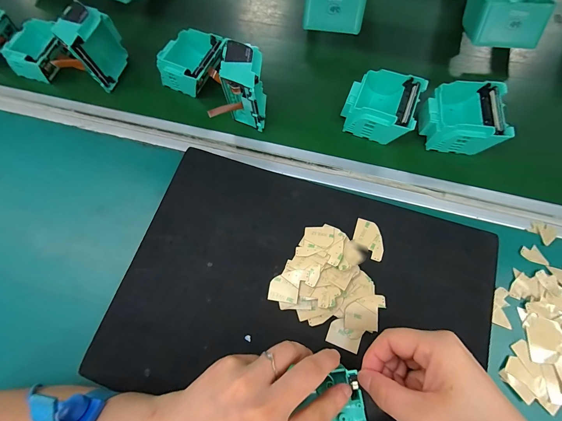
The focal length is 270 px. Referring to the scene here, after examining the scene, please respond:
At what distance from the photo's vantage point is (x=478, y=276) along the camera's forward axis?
26.4 cm

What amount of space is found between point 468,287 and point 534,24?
32.7cm

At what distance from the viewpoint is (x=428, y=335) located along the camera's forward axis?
187mm

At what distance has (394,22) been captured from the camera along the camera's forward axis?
388mm

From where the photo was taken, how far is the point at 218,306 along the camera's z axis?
26.6cm

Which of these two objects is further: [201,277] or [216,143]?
[216,143]

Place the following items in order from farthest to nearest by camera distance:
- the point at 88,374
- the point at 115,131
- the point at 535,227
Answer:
the point at 115,131, the point at 535,227, the point at 88,374

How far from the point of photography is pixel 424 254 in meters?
0.270

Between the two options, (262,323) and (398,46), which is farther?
(398,46)

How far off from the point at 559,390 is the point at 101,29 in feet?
2.033

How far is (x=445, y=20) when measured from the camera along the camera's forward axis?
1.277ft

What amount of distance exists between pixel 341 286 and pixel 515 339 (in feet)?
0.549

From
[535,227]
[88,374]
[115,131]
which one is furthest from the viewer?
[115,131]

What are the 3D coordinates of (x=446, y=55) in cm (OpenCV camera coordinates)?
(22.6, -21.3, 37.5)

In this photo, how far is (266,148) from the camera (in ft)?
1.097

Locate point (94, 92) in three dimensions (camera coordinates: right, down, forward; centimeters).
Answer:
(-26.1, -16.5, 38.4)

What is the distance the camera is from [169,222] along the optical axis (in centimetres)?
29.5

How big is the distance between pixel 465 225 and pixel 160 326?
0.322 m

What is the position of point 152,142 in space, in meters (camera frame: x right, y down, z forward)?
(-0.160, -0.085, 0.341)

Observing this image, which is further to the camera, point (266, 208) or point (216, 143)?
point (216, 143)

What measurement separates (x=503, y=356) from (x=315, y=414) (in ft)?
0.638

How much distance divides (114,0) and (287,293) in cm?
49.5

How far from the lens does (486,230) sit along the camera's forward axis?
281mm
